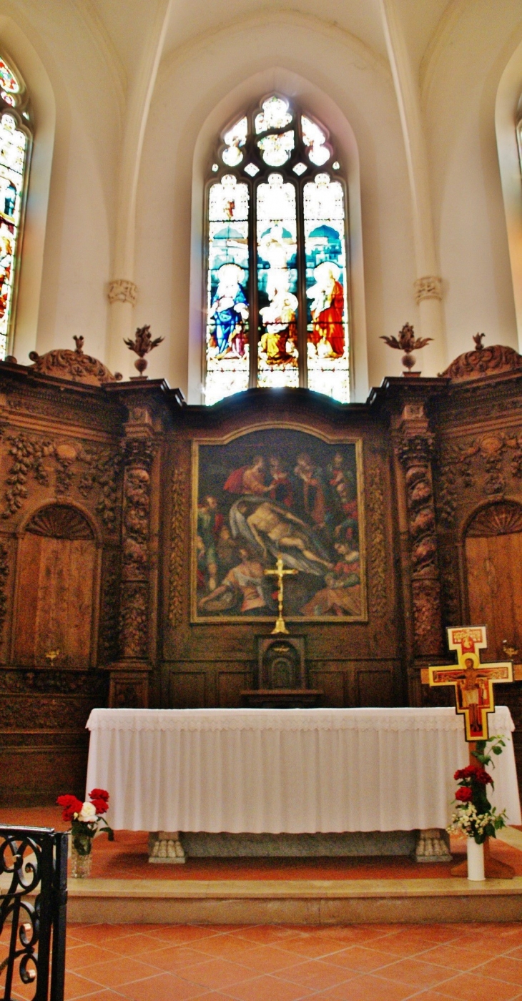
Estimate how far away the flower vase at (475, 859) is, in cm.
610.9
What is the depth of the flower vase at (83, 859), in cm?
632.8
